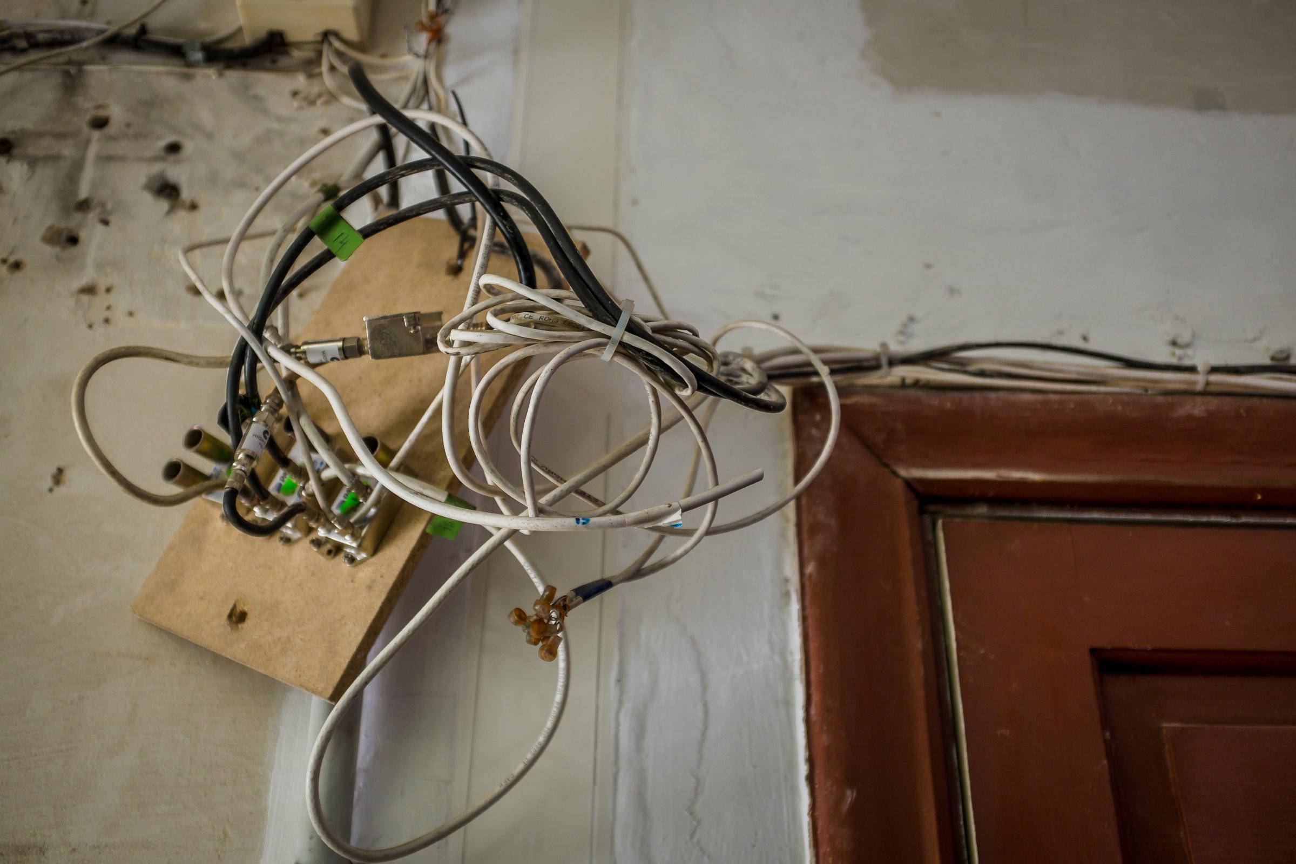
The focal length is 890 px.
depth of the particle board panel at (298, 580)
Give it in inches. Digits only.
18.0

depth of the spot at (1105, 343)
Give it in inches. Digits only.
23.2

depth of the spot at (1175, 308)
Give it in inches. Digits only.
23.7

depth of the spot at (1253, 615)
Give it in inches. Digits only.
20.7

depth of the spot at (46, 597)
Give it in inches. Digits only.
19.2

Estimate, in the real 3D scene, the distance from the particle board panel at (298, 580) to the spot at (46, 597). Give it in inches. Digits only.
6.0

